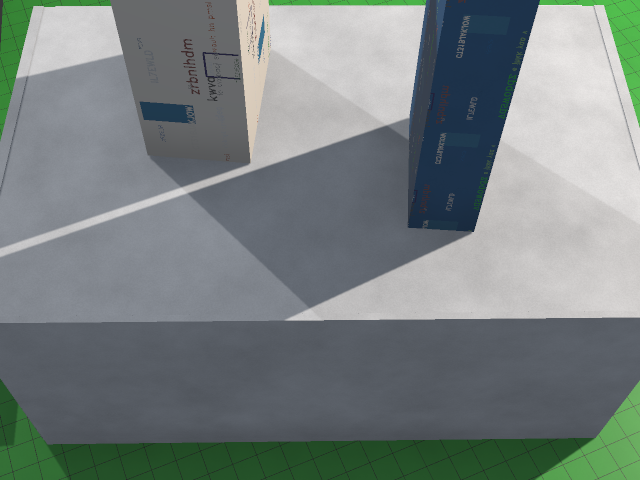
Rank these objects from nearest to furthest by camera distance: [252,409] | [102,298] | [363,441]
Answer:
[102,298], [252,409], [363,441]

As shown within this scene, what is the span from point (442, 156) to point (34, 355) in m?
0.250

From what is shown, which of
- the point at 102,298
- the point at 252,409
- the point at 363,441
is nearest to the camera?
the point at 102,298

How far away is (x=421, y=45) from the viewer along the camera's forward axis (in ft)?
1.538

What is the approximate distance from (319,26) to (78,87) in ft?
0.533

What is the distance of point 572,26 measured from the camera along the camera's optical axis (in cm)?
57.9

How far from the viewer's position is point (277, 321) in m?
0.453

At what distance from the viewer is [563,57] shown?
563mm

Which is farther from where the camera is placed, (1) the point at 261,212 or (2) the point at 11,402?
(2) the point at 11,402

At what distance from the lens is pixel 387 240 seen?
0.481 metres

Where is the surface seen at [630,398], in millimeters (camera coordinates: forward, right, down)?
(620, 223, 114)

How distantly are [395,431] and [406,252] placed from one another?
165 millimetres

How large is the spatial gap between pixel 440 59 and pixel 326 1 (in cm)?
50.0

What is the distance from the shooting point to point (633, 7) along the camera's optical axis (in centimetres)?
85.0

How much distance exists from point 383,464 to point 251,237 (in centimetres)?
20.7

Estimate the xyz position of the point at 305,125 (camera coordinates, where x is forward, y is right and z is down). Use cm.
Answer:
(52.7, -0.9, -7.0)

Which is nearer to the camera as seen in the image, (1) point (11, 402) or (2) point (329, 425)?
(2) point (329, 425)

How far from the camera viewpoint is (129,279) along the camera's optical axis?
0.465 meters

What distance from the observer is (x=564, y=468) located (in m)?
0.591

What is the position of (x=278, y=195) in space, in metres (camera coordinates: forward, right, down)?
(0.498, -0.024, -0.026)

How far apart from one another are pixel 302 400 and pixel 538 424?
165 millimetres

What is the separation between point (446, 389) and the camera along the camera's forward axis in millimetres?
530
